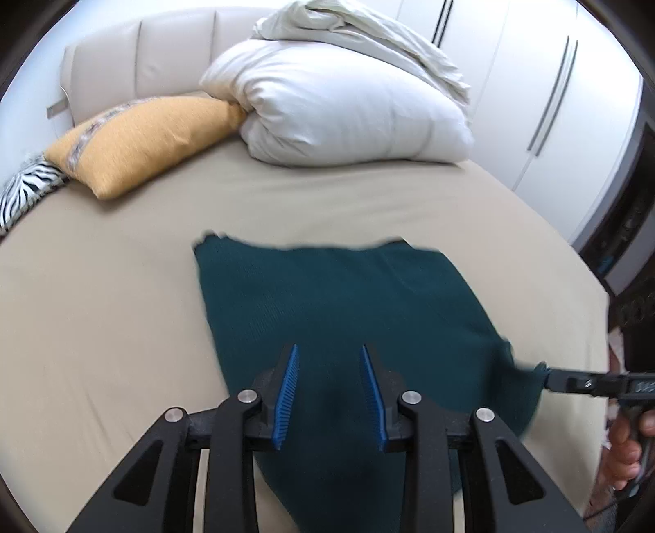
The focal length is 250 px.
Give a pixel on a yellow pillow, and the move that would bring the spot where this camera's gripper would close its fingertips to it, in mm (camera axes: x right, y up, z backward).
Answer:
(138,139), offset (-287, 252, -127)

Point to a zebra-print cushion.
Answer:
(24, 192)

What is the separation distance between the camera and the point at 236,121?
42.9 centimetres

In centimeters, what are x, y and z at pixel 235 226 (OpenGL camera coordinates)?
(-10.5, 6.2, -27.1)

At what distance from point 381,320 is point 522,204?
0.79 m

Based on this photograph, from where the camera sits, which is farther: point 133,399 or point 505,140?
point 505,140

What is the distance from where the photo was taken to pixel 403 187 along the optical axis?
41.6 centimetres

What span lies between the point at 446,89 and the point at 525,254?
0.42 metres

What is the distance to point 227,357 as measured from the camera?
0.553 ft

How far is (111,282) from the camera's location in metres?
0.19

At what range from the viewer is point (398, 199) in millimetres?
384

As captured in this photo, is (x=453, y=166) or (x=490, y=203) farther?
(x=453, y=166)

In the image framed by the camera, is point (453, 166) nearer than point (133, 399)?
No

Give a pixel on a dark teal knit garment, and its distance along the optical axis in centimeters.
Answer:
(348, 311), 19.8 centimeters

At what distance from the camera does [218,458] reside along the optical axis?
0.05 metres

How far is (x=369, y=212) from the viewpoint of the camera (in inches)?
13.34

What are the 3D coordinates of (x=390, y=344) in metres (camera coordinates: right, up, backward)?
(0.049, -0.048, -0.186)

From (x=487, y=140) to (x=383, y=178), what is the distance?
1.17 meters

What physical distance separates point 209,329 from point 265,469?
0.12 m

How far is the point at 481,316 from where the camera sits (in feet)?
0.69

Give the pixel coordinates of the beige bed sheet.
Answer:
[102, 308]

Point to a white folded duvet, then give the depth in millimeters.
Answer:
(348, 107), 317 millimeters
